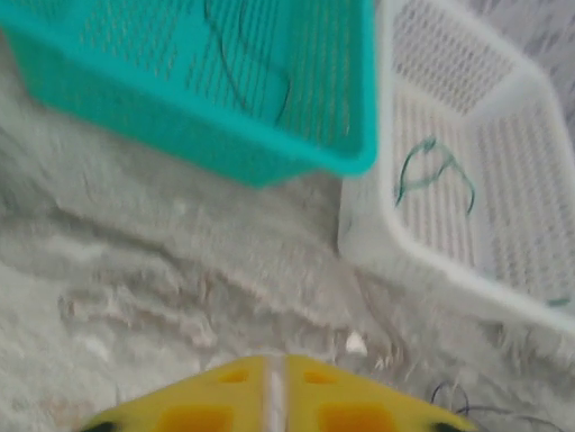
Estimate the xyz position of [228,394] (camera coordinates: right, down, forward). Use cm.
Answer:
(-1.0, 2.9, 7.2)

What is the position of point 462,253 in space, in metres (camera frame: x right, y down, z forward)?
(0.185, 0.040, 0.475)

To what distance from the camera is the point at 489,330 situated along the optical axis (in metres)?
0.456

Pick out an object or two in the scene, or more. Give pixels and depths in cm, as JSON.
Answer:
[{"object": "teal basket", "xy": [184, 110], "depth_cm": 23.8}]

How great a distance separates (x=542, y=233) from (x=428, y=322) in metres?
0.157

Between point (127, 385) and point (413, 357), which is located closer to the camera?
point (127, 385)

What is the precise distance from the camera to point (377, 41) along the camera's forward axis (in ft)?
1.263

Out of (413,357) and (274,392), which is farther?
(413,357)

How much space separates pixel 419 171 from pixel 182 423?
18.18 inches

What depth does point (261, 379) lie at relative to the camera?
0.254 feet

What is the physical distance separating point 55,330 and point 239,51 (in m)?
0.303

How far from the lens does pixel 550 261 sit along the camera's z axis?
438 millimetres

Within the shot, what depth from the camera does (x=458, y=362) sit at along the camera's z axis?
1.360ft

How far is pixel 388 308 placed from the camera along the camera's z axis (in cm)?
39.7

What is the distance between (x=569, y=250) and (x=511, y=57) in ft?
0.798

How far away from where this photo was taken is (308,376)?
8.0 centimetres

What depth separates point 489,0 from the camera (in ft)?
1.843
